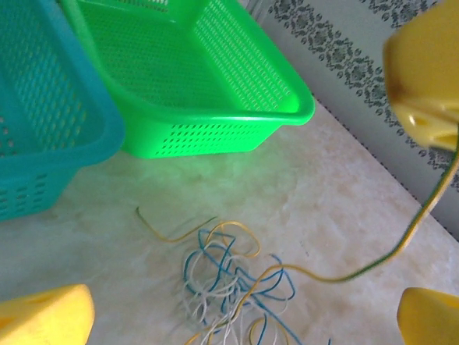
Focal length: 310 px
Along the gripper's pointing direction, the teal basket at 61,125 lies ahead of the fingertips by 16.6cm.
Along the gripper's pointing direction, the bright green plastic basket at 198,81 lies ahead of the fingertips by 41.6cm.
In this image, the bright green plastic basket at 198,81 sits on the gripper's left.
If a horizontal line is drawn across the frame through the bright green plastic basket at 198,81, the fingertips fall below it.
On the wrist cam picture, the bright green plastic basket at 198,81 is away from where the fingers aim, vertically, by 1.6cm up.
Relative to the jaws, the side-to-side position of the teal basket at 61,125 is 14.4cm to the left.
